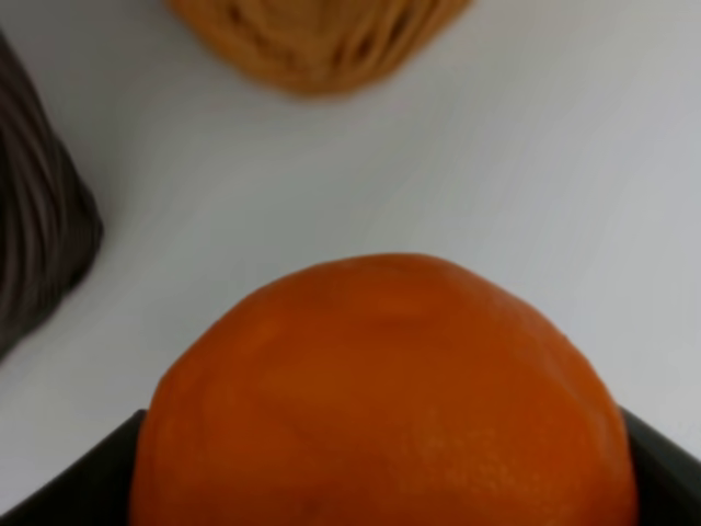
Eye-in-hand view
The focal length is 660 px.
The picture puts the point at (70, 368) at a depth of 217 mm.
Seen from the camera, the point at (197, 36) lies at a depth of 205 mm.
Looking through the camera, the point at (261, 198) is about 210 mm away.
